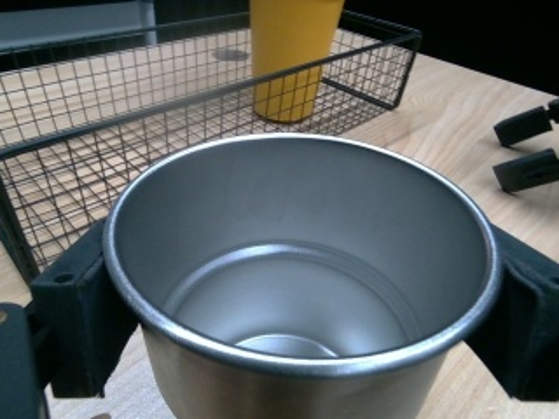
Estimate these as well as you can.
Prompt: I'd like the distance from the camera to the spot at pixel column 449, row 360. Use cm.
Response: 18.7 centimetres.

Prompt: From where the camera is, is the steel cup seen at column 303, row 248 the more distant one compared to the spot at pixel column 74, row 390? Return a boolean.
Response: True

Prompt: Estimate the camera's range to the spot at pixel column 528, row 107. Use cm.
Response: 46.0 centimetres.

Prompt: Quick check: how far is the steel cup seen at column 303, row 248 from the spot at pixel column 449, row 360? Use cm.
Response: 11.4 centimetres.

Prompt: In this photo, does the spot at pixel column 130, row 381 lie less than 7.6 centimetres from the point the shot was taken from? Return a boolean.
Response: False

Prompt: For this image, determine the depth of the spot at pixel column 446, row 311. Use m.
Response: 0.084 metres.

